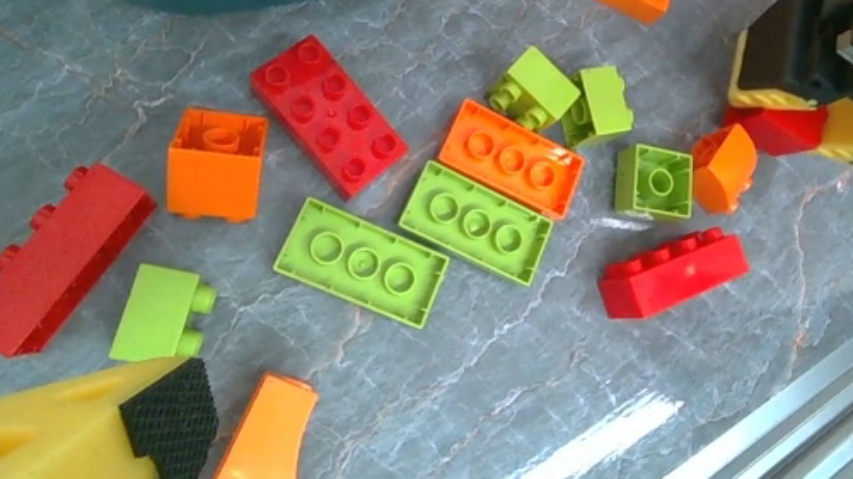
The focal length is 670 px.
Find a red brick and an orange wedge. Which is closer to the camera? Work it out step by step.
Red brick: at (674, 271), depth ≈ 30.0 cm
Orange wedge: at (248, 474), depth ≈ 22.3 cm
Compare the depths: 22.3 < 30.0
Closer to the camera: orange wedge
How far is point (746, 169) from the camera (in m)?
0.335
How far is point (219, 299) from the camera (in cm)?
25.9
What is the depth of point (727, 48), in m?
0.385
